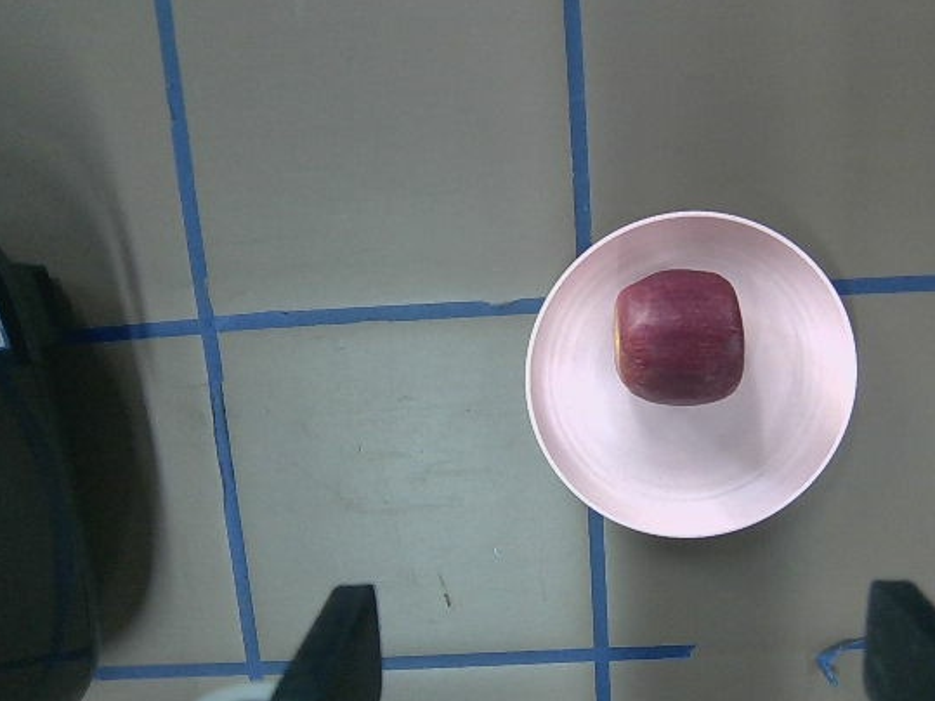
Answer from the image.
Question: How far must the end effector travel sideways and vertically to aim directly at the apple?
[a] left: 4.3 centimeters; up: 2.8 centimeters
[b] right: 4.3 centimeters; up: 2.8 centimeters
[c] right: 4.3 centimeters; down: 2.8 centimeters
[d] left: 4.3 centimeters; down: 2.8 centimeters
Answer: [b] right: 4.3 centimeters; up: 2.8 centimeters

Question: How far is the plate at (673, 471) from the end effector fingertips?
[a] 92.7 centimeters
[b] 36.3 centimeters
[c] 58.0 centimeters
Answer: [b] 36.3 centimeters

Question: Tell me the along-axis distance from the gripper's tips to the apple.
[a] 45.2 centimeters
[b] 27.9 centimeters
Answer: [b] 27.9 centimeters

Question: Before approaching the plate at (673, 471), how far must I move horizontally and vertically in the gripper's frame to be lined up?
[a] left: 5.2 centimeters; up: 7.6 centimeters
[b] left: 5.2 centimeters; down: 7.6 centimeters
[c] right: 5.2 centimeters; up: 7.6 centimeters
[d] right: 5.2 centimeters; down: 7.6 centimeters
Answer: [d] right: 5.2 centimeters; down: 7.6 centimeters

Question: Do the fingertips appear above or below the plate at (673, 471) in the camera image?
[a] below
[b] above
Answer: [a] below

